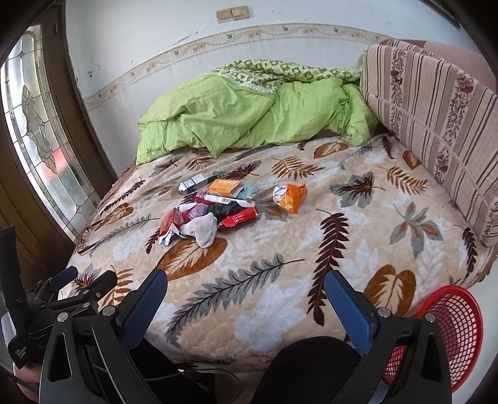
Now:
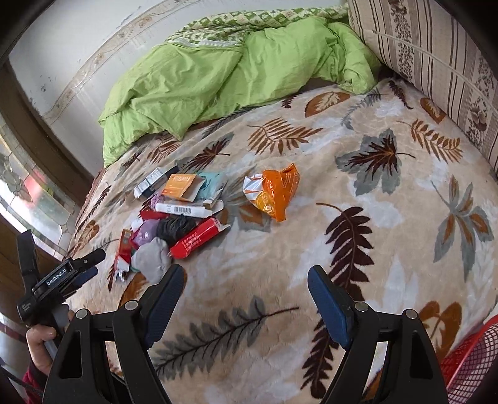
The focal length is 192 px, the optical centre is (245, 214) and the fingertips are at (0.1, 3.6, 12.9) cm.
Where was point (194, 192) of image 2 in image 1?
[236, 192]
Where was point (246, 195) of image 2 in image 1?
[274, 198]
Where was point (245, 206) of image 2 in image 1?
[270, 207]
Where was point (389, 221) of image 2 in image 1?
[360, 221]
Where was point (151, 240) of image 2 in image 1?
[204, 214]
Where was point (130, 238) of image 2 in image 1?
[183, 212]
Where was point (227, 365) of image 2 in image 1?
[256, 296]
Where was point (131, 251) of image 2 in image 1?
[180, 223]
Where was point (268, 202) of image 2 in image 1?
[288, 202]
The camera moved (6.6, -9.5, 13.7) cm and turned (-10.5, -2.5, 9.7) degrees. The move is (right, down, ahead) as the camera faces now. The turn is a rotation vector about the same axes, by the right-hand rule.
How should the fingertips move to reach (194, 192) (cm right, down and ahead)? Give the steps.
Match in image 1: (236, 192)
Lens distortion: too large to triangulate
Estimated depth ≈ 29.7 cm
Right of the camera ≈ -8.2 cm
Down from the camera ≈ -3.5 cm
Offset = (right, down, depth) - fingertips = (-8.2, -3.5, 29.7) - (0.1, 3.6, 12.9) = (-8.3, -7.1, 16.8) cm
Is that point where the fingertips would close? no
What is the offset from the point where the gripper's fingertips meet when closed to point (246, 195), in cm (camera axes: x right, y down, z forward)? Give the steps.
Match in image 1: (274, 198)
Lens distortion: small
With the camera's turn undone = (274, 198) rotated by (10.5, 2.5, -9.7) degrees = (277, 156)
Disparity in y = 156 - 195 = -39 px
Pixels from centre = 156 - 214 = -58 px
Depth = (focal length × move down - pixels from centre × move ahead) / disparity = (192 × (-9.5) - (-58) × 13.7) / (-39) = (-1824 - (-794.6)) / (-39) = -1029.4 / (-39) = 26.4 cm
Right of the camera = (x - centre x) × depth / focal length = (246 - 245) × 26.4 / 192 = 0.1 cm
Down from the camera = (y - centre y) × depth / focal length = (195 - 214) × 26.4 / 192 = -2.6 cm
Offset = (right, down, depth) - fingertips = (0.1, -2.6, 26.4) - (0.1, 3.6, 12.9) = (0.0, -6.2, 13.5) cm
Is that point where the fingertips would close? no
